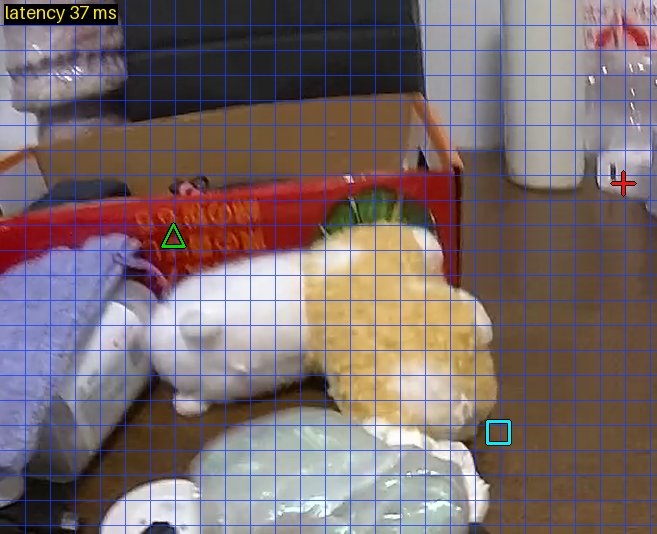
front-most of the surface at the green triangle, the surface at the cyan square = the surface at the cyan square
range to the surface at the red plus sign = 44.9 centimetres
